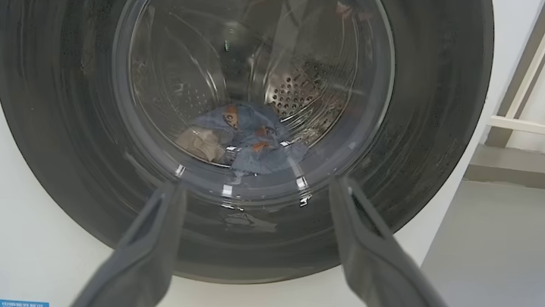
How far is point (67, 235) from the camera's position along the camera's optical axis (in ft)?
1.387

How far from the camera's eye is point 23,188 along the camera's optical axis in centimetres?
38.6

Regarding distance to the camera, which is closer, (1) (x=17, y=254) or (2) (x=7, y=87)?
(2) (x=7, y=87)

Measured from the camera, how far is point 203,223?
40.8 cm

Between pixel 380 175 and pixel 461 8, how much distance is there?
184 millimetres

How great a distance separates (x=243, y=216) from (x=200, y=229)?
48mm

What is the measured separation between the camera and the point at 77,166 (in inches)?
13.79

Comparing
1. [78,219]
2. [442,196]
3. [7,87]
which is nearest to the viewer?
[7,87]

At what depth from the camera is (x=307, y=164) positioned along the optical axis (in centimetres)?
45.7

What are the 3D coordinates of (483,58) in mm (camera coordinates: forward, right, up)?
(343, 200, 90)

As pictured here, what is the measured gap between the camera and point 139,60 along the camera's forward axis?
362 millimetres

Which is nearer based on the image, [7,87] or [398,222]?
[7,87]

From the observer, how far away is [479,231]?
1.010 metres

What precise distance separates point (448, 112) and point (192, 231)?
29.4cm

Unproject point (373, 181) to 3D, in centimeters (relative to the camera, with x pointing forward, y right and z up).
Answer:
(41.3, 11.1, -3.1)

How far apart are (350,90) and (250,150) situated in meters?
0.151

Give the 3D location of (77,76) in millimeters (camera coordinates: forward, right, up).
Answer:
(328, -177, 70)

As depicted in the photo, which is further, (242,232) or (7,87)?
(242,232)

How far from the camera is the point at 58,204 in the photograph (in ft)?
1.192

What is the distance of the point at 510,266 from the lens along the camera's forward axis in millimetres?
899

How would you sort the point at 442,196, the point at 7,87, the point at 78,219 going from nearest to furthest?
the point at 7,87 → the point at 78,219 → the point at 442,196

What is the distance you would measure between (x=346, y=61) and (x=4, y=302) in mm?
508
